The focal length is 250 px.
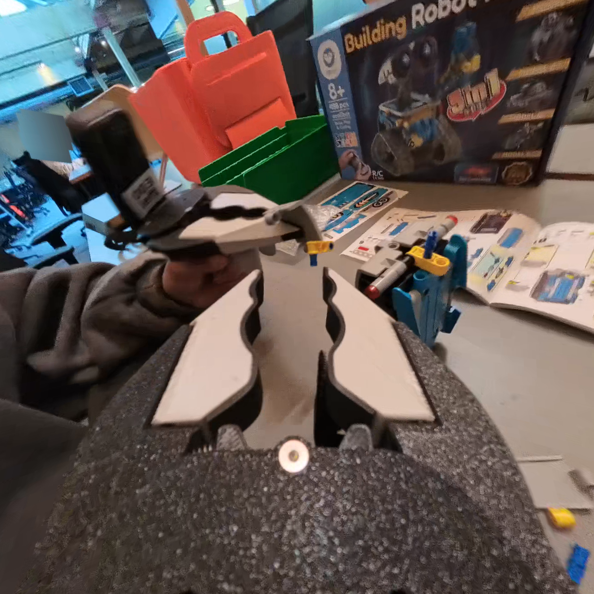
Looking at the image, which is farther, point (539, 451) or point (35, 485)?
point (35, 485)

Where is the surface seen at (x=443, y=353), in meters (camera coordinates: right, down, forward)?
(0.126, 0.048, 0.213)

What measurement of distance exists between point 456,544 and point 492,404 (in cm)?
18.2

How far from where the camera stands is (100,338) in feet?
0.953

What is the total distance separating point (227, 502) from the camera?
1.78 inches

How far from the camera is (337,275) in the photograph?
0.402ft

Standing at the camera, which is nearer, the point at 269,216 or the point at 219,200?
the point at 269,216

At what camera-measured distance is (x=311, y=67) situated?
3.243 feet

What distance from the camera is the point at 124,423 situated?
0.062 metres

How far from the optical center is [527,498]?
4.9cm

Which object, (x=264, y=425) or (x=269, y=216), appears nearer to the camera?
(x=269, y=216)

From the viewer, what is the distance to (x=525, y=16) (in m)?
0.235

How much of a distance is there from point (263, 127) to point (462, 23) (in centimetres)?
47.1

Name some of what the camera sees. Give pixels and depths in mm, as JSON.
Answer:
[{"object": "orange carrier", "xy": [225, 80], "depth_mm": 537}, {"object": "kit box", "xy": [450, 96], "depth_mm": 314}, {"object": "open instruction booklet", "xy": [520, 257], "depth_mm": 251}, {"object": "sticker sheet", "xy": [353, 199], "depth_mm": 458}, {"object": "small yellow connector", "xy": [319, 247], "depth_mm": 163}, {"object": "grey tabletop", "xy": [482, 385], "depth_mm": 188}]

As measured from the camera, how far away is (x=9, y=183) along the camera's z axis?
3.887m

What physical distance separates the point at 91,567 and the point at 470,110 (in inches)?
18.09

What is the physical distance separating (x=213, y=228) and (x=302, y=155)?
368 mm

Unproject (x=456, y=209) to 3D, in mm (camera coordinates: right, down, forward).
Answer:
(220, -121, 344)
